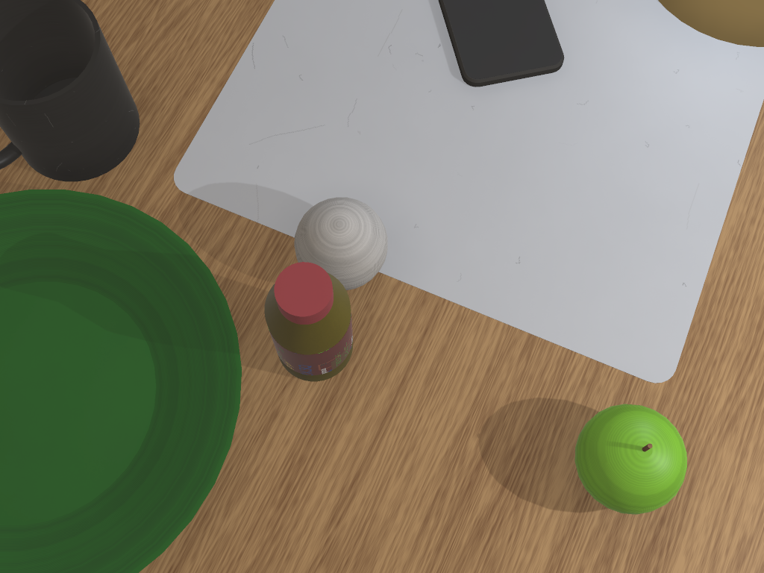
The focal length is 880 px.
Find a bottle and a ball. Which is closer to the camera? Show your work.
Bottle: pixel (310, 321), depth ~ 45.4 cm
Ball: pixel (342, 240), depth ~ 50.5 cm
Comparison: 45.4 < 50.5
Closer: bottle
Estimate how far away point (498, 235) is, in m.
0.568
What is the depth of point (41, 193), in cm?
54.8
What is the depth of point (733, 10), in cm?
59.4
